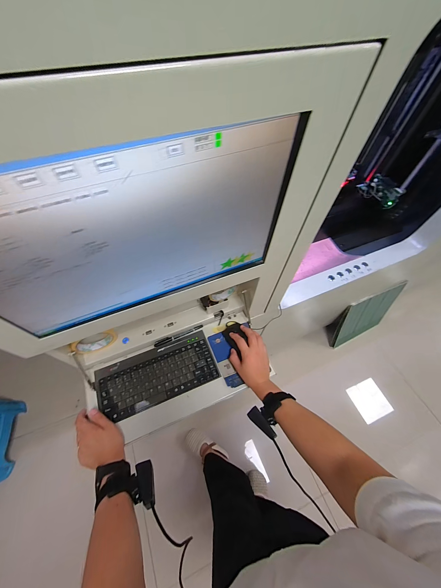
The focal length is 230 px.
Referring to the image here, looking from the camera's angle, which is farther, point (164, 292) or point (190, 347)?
point (190, 347)

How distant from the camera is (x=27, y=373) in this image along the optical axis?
5.168 ft

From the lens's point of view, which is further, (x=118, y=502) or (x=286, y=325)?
(x=286, y=325)

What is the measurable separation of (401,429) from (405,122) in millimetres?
1692

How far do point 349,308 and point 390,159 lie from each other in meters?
0.70

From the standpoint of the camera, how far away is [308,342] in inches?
63.64

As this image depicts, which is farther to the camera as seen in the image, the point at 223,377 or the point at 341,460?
the point at 223,377

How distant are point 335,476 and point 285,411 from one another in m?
0.13

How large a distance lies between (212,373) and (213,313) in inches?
6.44

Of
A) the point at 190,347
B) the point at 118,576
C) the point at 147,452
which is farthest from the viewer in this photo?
the point at 147,452

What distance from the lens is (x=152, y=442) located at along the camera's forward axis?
114.3cm

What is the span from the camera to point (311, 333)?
1604 millimetres

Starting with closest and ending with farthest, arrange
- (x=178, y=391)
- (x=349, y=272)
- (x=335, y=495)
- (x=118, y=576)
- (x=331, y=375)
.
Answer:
(x=118, y=576) < (x=335, y=495) < (x=178, y=391) < (x=349, y=272) < (x=331, y=375)

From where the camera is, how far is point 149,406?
541 mm

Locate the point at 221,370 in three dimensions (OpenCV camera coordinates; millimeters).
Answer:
(3, 198, 588)

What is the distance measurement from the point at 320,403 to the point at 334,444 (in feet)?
4.50

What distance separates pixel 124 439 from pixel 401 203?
130.8 cm

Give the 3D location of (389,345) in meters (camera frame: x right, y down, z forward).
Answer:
(1.184, 0.359, 1.579)

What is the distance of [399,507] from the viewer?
25.4 cm

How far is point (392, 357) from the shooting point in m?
1.52

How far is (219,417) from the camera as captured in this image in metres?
1.53

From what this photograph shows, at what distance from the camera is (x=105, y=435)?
0.47m

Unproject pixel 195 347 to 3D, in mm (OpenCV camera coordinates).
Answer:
(-70, 146, 622)
